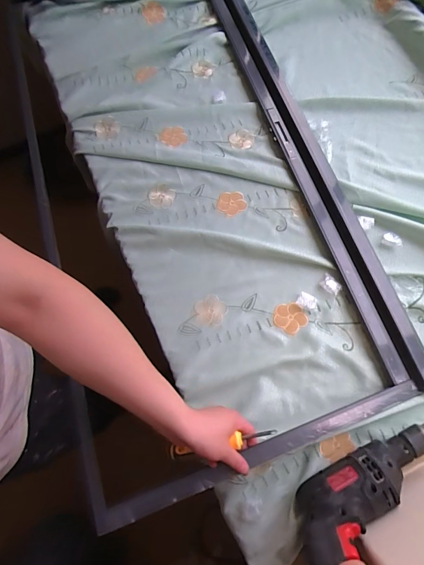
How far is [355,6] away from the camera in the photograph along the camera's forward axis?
82.4cm

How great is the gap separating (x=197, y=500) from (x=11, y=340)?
1.143 m

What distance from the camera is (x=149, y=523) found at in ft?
4.339

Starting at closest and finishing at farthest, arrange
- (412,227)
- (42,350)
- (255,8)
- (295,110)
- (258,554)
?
(42,350) < (258,554) < (412,227) < (295,110) < (255,8)

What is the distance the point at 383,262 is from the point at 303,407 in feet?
1.095

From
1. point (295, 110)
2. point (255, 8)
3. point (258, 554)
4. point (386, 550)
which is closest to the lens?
point (386, 550)

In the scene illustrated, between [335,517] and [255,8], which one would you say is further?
[255,8]

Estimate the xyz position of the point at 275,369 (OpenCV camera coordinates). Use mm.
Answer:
(116, 158, 599)

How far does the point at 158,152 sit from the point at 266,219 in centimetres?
28.7

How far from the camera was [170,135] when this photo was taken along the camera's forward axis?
0.737m

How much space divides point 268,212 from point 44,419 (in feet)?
1.989

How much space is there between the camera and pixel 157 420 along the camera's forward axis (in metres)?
0.428

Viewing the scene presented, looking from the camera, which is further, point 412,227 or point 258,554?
point 412,227

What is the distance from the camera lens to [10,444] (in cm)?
57.9

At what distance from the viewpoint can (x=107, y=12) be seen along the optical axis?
82.3cm

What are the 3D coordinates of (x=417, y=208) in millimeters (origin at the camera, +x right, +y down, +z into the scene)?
(431, -155, 663)

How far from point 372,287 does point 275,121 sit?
1.423 ft

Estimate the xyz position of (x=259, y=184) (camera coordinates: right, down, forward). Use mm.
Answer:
(105, -215, 704)

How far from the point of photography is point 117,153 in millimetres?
733

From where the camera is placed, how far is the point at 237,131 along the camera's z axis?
744 mm

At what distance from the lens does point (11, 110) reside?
1.298 meters

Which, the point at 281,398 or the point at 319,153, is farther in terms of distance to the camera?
the point at 319,153

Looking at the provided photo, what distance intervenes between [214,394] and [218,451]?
0.464ft
